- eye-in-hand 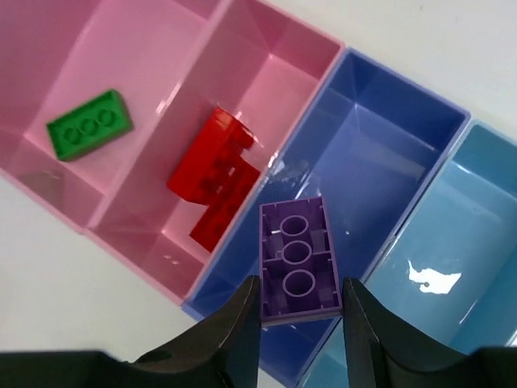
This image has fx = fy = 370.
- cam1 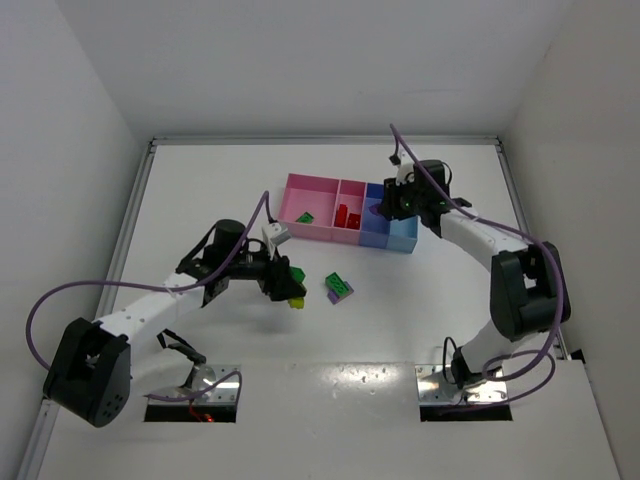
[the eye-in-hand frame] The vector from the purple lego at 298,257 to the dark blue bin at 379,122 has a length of 14.2 cm.
